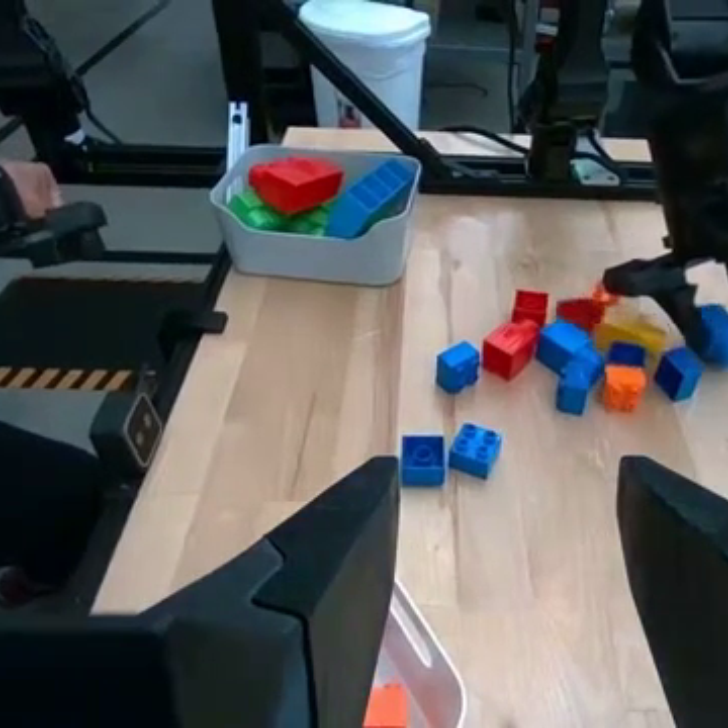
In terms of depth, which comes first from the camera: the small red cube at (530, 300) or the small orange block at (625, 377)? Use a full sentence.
From the camera's viewpoint, the closer of the small red cube at (530, 300) and the small orange block at (625, 377) is the small orange block.
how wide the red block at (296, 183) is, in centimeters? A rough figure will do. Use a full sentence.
From the image, the width of the red block at (296, 183) is estimated at 9 centimeters.
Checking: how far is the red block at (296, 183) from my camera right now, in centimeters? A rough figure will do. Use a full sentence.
The estimated depth of the red block at (296, 183) from the camera is 64 centimeters.
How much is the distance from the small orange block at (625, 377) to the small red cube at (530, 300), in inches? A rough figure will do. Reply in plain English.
Straight-line distance, the small orange block at (625, 377) to the small red cube at (530, 300): 5 inches.
